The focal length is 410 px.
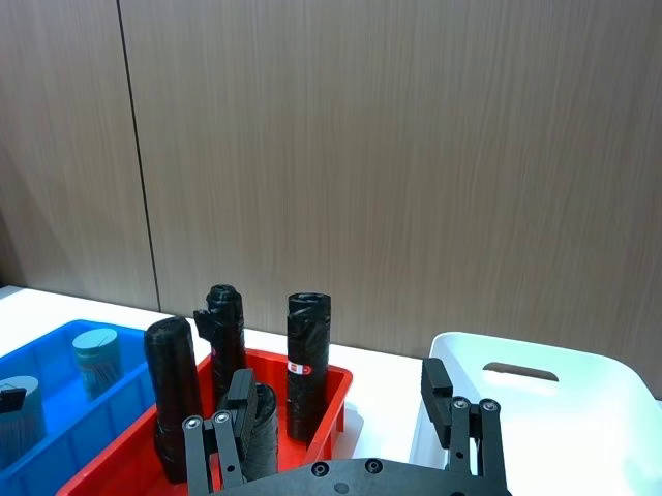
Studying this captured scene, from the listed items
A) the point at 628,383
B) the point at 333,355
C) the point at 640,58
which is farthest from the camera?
the point at 333,355

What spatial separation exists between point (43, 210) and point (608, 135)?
0.892m

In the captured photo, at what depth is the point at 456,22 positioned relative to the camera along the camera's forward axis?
18.44 inches

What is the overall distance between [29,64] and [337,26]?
20.31 inches

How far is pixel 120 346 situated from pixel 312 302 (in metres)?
0.278

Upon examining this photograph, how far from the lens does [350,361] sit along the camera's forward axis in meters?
0.609

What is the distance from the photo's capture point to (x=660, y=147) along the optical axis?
444mm

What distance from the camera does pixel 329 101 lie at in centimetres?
54.0

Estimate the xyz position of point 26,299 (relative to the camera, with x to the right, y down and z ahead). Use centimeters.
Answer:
(-58.5, 9.8, 78.0)

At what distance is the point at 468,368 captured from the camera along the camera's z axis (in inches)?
17.99

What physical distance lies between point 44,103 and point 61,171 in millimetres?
111

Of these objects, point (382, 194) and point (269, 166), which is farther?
point (269, 166)

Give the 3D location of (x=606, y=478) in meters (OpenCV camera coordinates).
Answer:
(0.270, 0.225, 0.394)

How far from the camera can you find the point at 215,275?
2.229 feet

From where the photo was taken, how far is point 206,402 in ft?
1.540

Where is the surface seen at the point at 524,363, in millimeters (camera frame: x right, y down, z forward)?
(212, 124, 437)

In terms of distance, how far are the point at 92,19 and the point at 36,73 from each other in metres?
0.147

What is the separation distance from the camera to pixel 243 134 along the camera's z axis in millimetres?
591

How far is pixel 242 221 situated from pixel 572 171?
17.82 inches

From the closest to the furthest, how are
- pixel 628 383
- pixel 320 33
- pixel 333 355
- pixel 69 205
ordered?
pixel 628 383 → pixel 320 33 → pixel 333 355 → pixel 69 205

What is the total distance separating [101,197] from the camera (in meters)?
0.699

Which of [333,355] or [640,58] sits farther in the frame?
[333,355]
